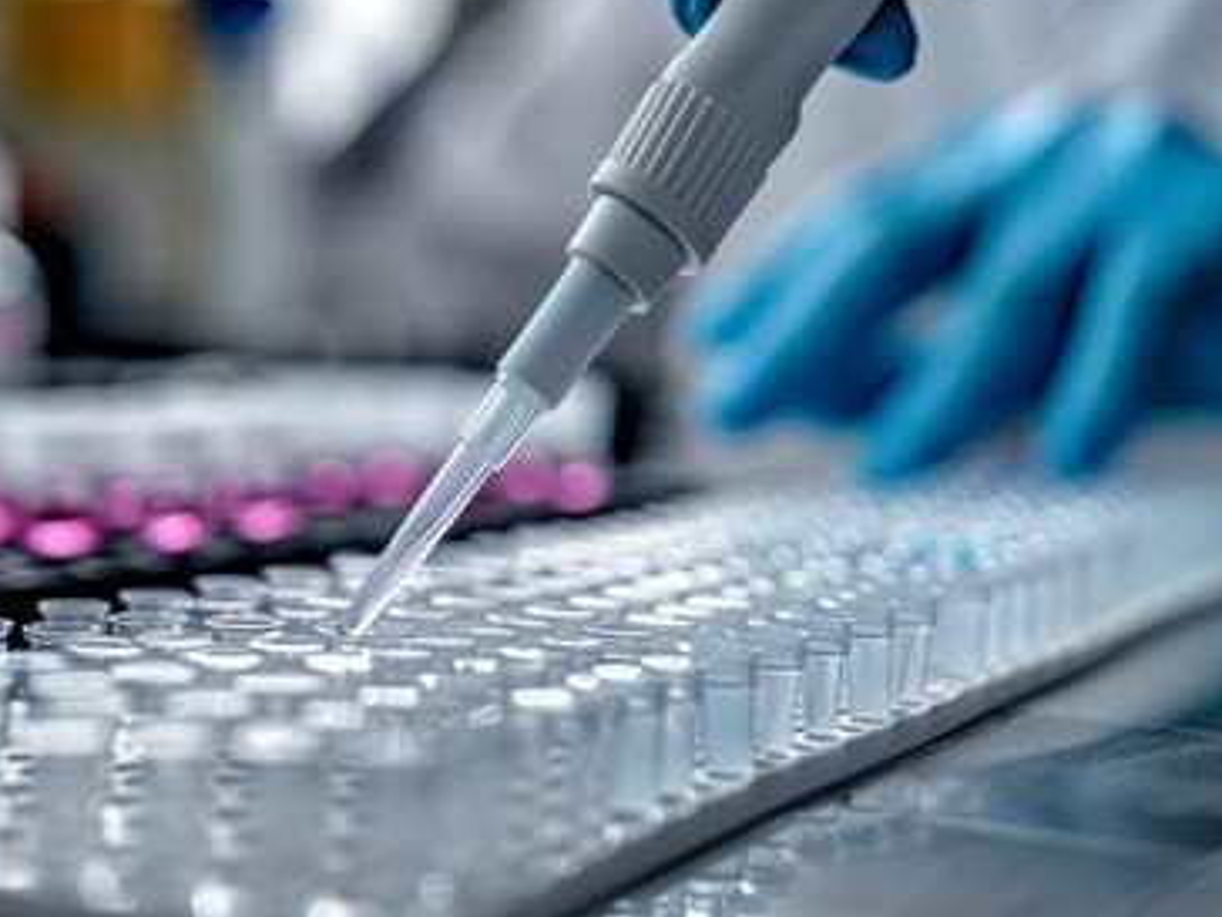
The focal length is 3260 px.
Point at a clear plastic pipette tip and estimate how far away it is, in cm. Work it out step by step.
Location: (448, 495)
Opposite edges: (347, 633), (525, 387)
Span in pixels = √((525 - 347)² + (633 - 387)²) = 304 px
Actual span ≈ 3.8 cm
Distance from the camera = focal length · actual span / span in pixels = 3260 · 3.8 / 304 = 40.8 cm
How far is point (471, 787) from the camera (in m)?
0.331
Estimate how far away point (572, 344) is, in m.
0.409
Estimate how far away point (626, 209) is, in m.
0.403
